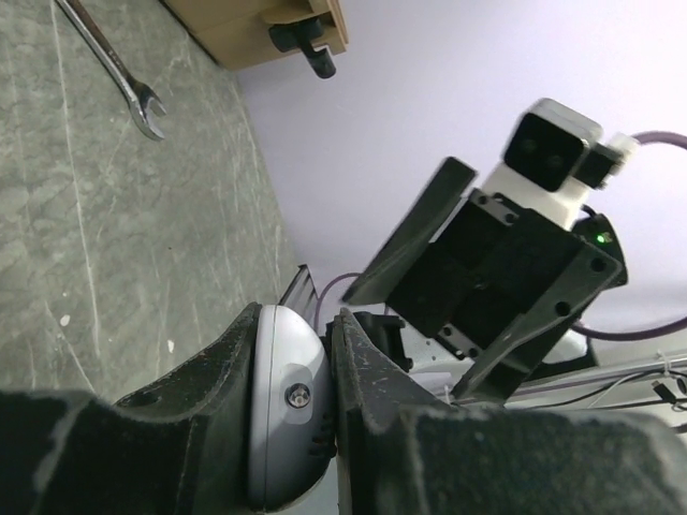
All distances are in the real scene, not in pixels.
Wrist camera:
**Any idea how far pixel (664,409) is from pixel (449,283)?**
Approximately 573 millimetres.

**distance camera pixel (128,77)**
Approximately 380 millimetres.

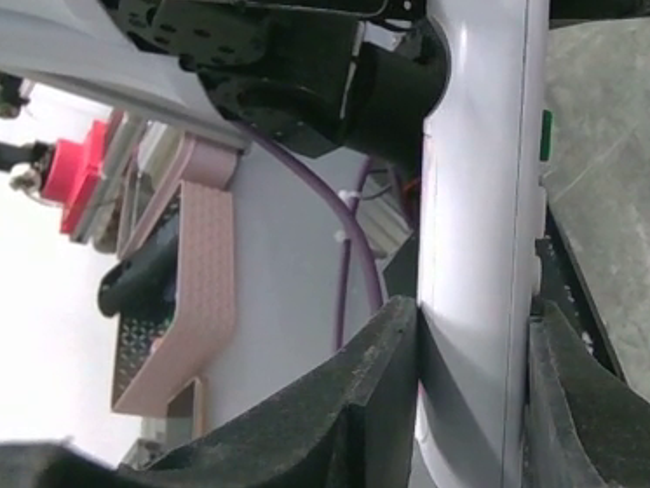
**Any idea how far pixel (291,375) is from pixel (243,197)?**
Approximately 251 millimetres.

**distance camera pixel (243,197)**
Approximately 770 millimetres.

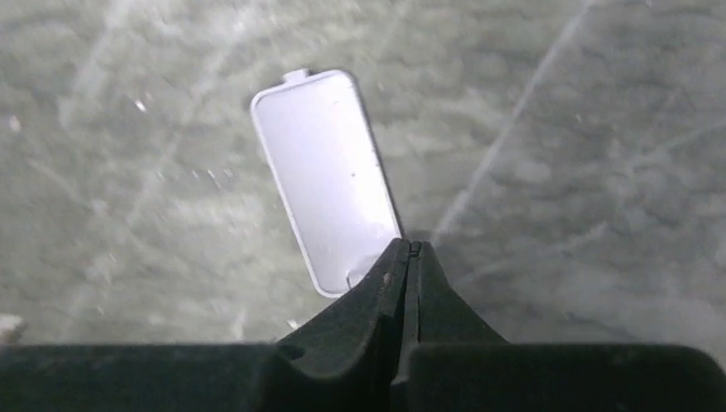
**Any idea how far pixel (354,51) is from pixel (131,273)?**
Approximately 93 millimetres.

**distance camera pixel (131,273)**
Approximately 169 millimetres.

